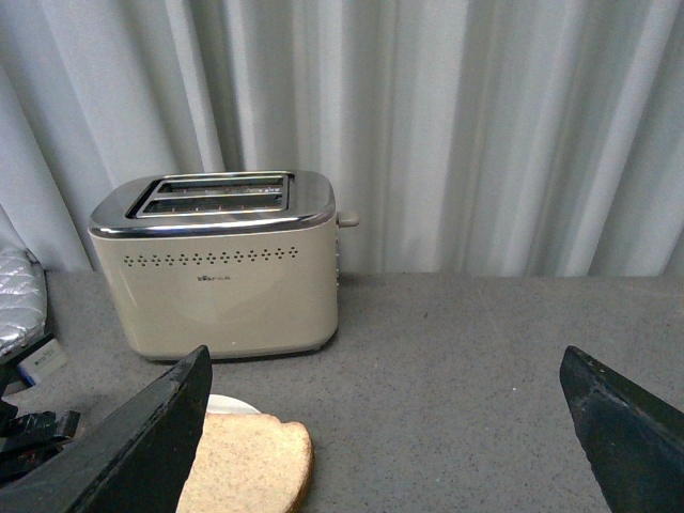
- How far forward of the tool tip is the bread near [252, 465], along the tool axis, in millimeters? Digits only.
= 146
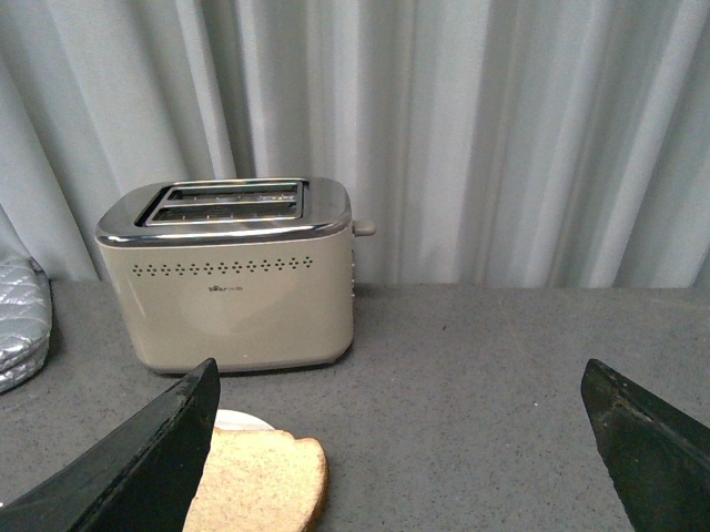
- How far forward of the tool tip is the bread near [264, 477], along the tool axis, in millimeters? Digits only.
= 152
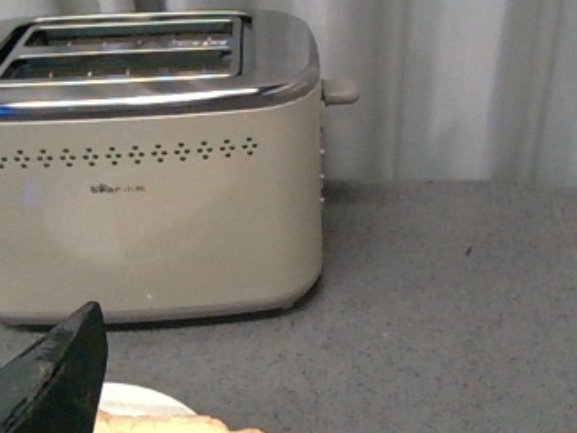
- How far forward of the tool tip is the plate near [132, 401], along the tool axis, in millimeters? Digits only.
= 220
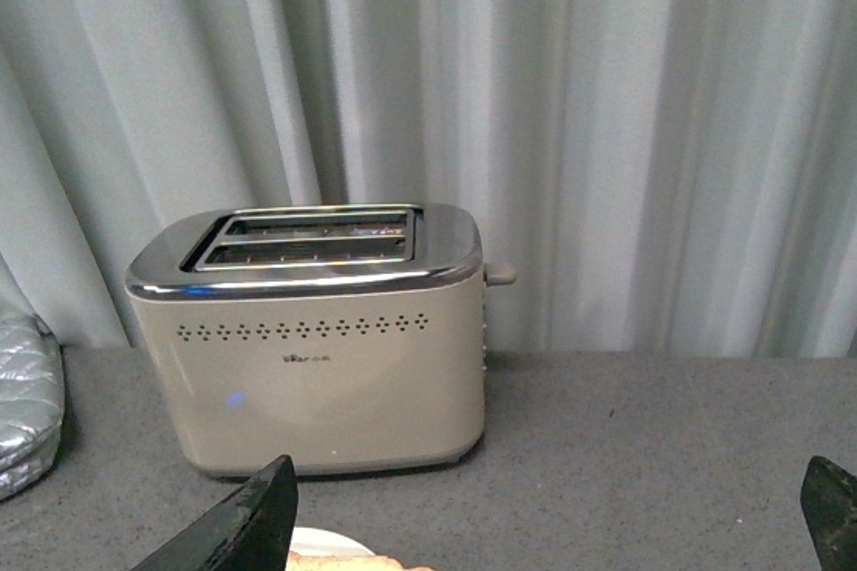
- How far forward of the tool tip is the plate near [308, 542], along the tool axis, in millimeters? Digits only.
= 221
